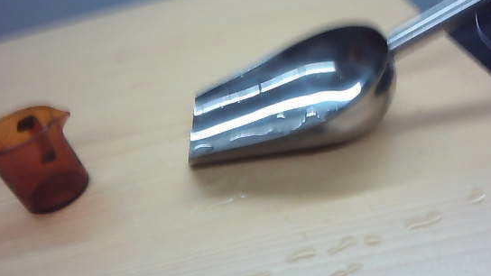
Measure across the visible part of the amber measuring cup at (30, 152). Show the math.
Physical size ≈ 8.1 cm
Edge pixels: (17, 110), (49, 212)
Size in pixels = √((49 - 17)² + (212 - 110)²) = 107 px
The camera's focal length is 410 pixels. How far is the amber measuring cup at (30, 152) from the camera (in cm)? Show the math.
Depth = focal length × physical size / size in pixels = 410 × 8.1 / 107 = 31.0 cm
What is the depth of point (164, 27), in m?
0.56
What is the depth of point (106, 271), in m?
0.26
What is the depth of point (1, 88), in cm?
50.7
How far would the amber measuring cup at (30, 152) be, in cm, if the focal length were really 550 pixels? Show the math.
Depth = focal length × physical size / size in pixels = 550 × 8.1 / 107 = 41.6 cm
